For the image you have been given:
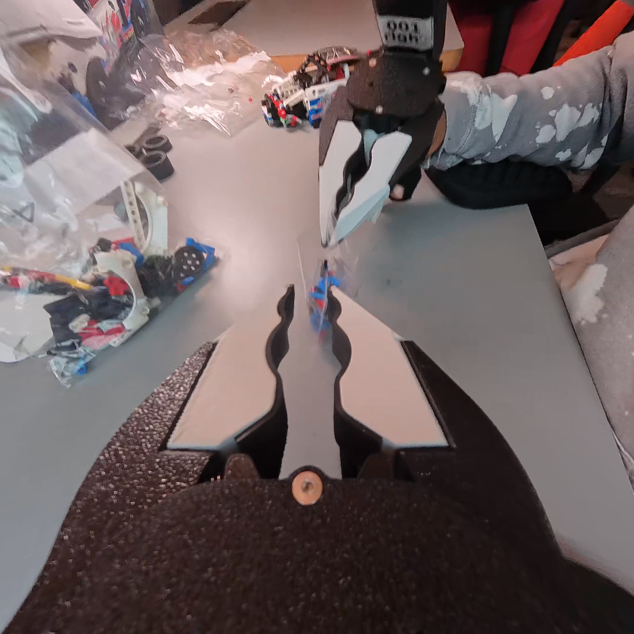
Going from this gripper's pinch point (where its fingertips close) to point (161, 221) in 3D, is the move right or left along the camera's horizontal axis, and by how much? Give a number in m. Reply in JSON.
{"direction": "left", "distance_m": 0.153}

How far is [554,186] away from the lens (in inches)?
12.72

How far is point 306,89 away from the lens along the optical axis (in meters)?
0.43

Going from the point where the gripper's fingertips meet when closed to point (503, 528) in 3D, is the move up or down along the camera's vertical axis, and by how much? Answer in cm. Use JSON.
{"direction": "down", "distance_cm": 5.4}

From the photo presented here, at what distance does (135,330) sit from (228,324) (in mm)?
88

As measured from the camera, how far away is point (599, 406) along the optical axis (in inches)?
8.00

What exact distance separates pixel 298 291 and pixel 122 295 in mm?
159

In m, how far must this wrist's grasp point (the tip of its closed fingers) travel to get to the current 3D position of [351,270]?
0.14

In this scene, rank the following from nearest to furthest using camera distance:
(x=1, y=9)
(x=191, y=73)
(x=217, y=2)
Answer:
(x=1, y=9) < (x=191, y=73) < (x=217, y=2)

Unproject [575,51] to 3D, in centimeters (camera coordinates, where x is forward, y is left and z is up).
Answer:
(154.7, -150.1, 154.5)

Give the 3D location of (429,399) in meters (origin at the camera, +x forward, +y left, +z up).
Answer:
(0.074, -0.032, -0.023)

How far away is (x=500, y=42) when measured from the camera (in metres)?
0.78

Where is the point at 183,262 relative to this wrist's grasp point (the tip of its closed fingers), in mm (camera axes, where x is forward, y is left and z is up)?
(123, 139, 43)

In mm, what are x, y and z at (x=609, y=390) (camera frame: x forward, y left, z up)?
(200, -220, -55)

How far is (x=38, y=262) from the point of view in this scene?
0.681 ft

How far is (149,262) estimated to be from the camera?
0.26 metres

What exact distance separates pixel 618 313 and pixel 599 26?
2.35 metres

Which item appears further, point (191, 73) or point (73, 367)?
point (191, 73)

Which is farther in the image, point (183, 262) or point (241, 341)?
point (183, 262)

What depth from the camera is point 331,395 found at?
22.2cm

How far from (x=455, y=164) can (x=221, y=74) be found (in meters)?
0.47

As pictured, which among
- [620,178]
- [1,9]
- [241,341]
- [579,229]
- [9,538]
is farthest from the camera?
[620,178]

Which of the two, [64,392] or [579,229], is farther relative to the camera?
[579,229]

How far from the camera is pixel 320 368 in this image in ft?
0.77

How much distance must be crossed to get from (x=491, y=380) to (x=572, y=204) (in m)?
0.38

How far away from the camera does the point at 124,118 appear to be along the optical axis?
0.50 metres

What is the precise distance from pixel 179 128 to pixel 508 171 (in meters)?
0.53
